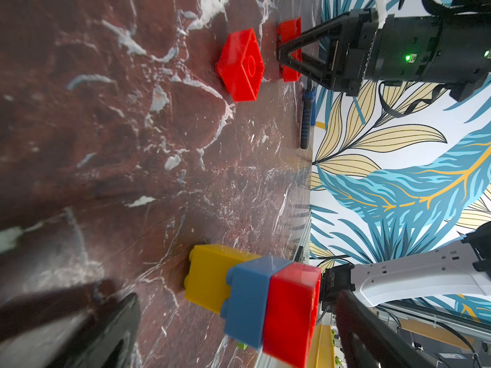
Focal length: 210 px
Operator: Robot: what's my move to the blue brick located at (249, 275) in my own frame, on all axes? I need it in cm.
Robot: 0.6 centimetres right, then 0.5 centimetres up, then 0.9 centimetres forward.
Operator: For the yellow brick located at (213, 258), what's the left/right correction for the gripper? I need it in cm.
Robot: 1.6 centimetres left.
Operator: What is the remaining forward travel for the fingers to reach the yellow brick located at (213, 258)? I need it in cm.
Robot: 3.5 centimetres.
